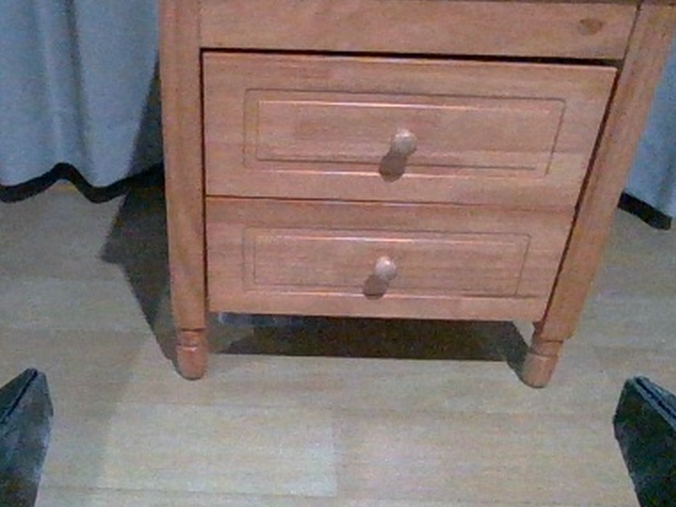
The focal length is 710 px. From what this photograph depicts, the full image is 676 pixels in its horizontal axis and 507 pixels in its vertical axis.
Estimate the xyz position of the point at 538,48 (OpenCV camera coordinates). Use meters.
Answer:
(0.164, -0.169, 0.602)

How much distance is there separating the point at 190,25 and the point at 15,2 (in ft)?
1.715

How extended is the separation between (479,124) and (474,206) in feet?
0.262

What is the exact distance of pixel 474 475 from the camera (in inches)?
29.05

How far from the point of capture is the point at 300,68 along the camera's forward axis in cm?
59.8

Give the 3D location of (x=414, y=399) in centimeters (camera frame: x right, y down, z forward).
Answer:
(8.7, 16.9, 83.3)

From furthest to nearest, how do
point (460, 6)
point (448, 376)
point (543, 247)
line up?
point (448, 376) → point (543, 247) → point (460, 6)

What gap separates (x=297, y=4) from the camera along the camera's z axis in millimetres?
562

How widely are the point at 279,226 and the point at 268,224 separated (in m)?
0.010

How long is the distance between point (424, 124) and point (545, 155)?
0.115 metres

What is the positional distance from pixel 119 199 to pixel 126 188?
0.041 m

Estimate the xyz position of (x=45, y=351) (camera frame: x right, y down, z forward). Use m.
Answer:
(-0.361, 0.122, 0.843)

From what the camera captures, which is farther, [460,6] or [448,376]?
[448,376]

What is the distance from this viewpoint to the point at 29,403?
0.294 feet

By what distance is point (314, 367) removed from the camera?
34.28 inches

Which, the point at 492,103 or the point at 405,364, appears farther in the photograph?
the point at 405,364

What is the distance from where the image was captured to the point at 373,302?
2.360ft

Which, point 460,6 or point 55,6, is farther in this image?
point 55,6

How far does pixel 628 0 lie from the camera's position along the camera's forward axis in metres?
0.589

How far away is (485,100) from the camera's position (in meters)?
0.628

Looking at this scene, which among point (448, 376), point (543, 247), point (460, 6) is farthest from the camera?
point (448, 376)

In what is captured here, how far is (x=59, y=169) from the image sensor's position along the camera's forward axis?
50.36 inches

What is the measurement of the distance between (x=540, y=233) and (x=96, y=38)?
63.6cm
